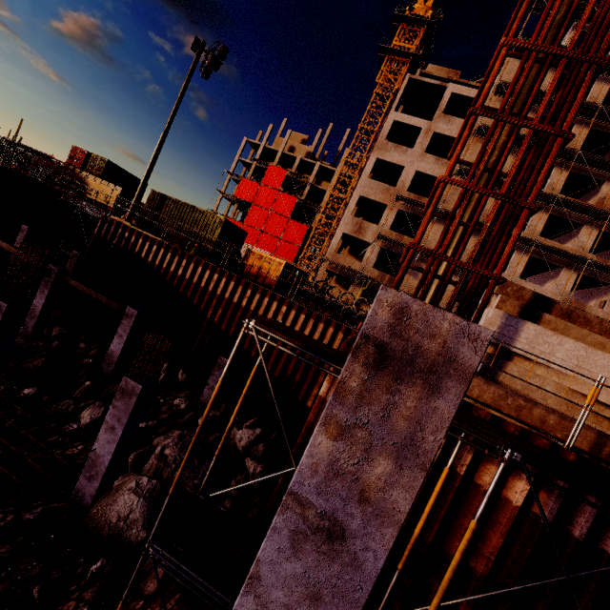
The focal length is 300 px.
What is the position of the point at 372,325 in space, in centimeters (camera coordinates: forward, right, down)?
(166, 36, 11)

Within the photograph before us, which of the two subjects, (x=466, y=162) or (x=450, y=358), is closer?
(x=450, y=358)

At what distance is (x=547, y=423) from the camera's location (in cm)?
645

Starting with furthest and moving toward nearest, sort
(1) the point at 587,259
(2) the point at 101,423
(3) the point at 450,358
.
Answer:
(1) the point at 587,259, (2) the point at 101,423, (3) the point at 450,358

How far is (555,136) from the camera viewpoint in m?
1.71

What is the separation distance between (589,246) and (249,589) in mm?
34889

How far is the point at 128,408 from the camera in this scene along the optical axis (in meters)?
7.67

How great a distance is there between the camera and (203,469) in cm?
929

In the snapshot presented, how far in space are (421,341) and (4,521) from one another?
10691 mm

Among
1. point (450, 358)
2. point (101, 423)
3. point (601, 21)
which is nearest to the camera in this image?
point (450, 358)

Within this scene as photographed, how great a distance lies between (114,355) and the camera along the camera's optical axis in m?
13.7

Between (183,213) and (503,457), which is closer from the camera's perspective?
(503,457)

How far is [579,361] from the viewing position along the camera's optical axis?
8.01m

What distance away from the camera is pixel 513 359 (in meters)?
8.51

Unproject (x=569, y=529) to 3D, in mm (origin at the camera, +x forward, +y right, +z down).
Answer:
(5160, 4475, 3798)

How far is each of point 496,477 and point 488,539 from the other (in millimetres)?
2532

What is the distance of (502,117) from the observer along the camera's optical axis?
1613 mm

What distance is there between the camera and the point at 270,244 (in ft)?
182

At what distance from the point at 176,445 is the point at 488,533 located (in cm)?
856

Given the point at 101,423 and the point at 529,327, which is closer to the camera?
the point at 529,327

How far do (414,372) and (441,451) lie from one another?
5041 mm

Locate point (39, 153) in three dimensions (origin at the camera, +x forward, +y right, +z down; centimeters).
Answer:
(3306, -2877, -1638)

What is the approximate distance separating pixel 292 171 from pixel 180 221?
147ft
